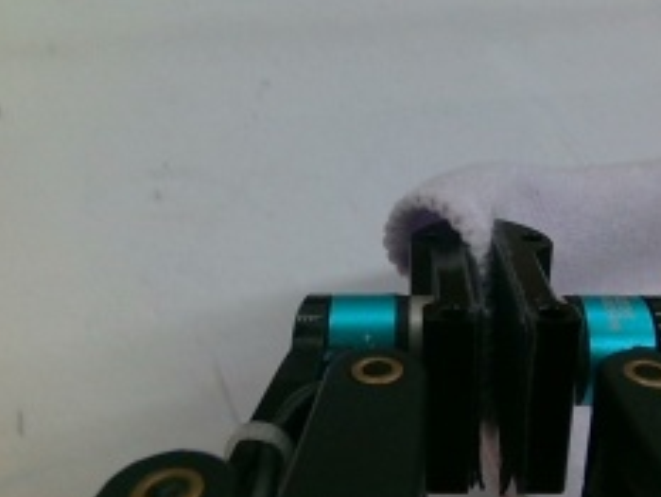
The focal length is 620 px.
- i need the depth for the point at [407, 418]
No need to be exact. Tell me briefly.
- 6 centimeters from the camera.
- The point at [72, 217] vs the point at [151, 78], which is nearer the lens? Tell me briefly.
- The closer one is the point at [72, 217].
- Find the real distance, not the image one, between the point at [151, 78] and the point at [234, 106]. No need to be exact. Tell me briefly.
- It's about 3 centimeters.
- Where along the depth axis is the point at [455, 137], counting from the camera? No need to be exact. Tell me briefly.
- 22 centimeters from the camera.
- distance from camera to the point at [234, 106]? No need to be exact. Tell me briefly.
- 22 centimeters or so.
